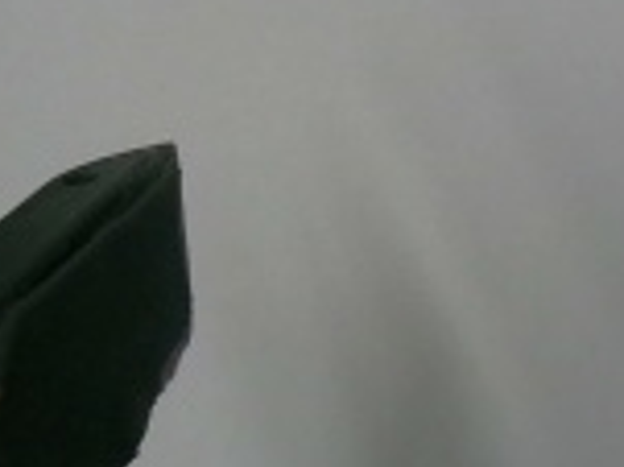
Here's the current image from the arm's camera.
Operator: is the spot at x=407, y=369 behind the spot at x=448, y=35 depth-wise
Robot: No
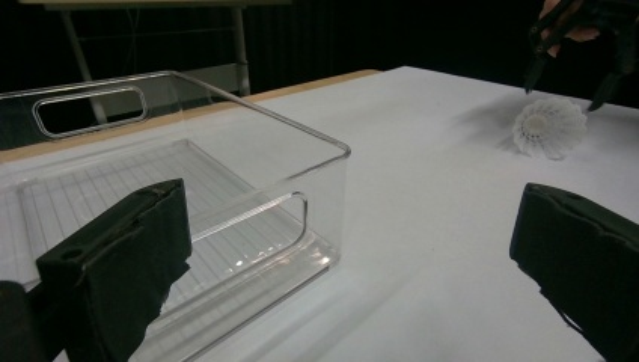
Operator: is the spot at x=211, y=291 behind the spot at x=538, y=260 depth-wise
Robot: Yes
